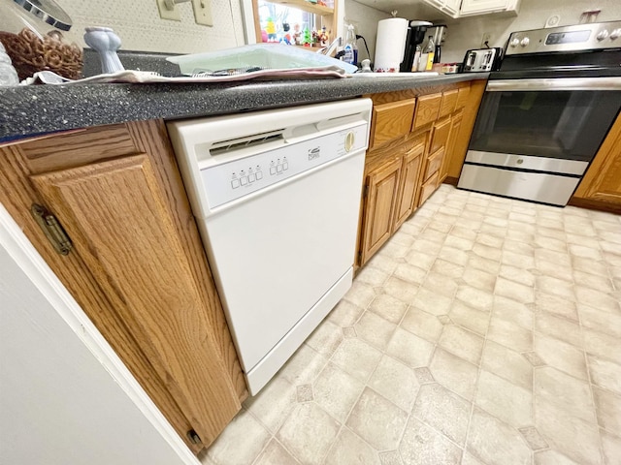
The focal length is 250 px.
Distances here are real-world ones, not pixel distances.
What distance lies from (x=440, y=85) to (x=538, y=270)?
3.46 ft

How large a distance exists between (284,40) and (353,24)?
70 centimetres

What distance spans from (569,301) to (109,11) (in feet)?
6.34

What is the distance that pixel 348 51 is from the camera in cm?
135

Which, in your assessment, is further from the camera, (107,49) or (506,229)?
(506,229)

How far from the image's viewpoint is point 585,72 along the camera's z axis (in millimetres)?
1409

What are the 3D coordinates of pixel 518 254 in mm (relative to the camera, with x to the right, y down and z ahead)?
(1139, 119, 1364)

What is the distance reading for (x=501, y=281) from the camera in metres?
1.19

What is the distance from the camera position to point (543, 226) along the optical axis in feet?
5.23

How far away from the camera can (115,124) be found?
293mm

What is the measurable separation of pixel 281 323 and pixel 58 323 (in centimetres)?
49

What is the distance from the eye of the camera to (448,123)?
1.61 meters

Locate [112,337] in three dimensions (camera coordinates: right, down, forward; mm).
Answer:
(-277, 147, 348)

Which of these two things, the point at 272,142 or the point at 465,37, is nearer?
the point at 272,142

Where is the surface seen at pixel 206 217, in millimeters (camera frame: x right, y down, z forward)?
(-163, -24, 390)

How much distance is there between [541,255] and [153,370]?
5.87ft

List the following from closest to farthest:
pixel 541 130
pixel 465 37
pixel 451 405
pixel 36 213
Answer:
pixel 36 213 → pixel 451 405 → pixel 541 130 → pixel 465 37

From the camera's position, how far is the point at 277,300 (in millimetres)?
629

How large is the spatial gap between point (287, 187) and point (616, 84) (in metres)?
2.04

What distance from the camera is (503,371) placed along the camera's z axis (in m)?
0.83

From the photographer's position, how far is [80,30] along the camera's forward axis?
65 cm

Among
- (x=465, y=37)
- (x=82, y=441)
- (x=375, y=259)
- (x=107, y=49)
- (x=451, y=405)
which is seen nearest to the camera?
(x=82, y=441)

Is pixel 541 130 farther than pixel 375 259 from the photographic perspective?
Yes
